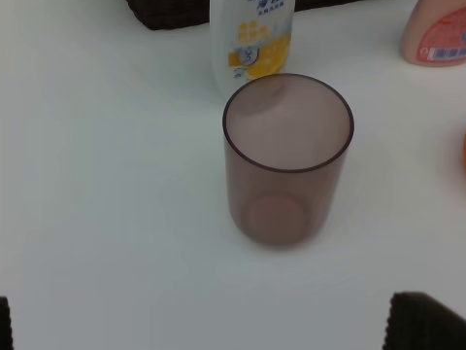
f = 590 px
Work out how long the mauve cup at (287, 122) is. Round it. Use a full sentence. A ruler laid along the mauve cup at (287, 122) would read about 0.11 m.
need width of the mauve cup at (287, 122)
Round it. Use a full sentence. For the mauve cup at (287, 122), the width is 0.07 m.
